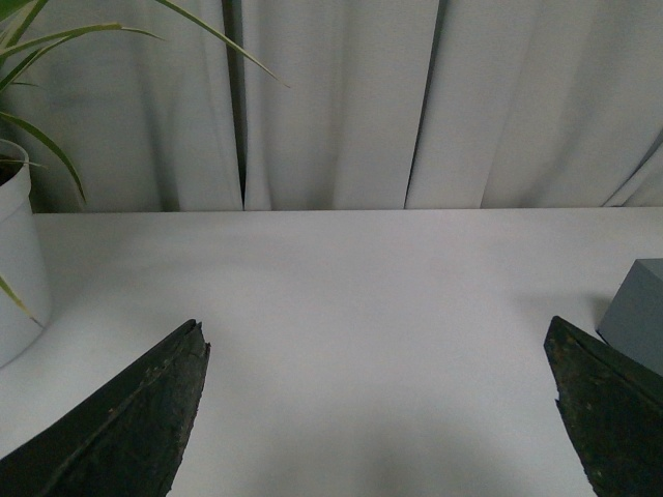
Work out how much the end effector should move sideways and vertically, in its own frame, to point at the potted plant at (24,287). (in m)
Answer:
Move 0.242 m to the left and 0.109 m down.
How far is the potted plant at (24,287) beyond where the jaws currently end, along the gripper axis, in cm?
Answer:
17.7 cm or so.
